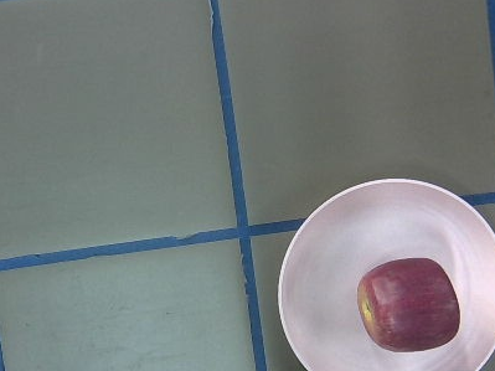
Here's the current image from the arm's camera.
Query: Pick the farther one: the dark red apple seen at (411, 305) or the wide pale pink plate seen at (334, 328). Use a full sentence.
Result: Seen from the camera, of the dark red apple seen at (411, 305) and the wide pale pink plate seen at (334, 328) the further one is the wide pale pink plate.
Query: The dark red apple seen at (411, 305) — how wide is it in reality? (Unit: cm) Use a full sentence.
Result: For the dark red apple seen at (411, 305), the width is 7.5 centimeters.
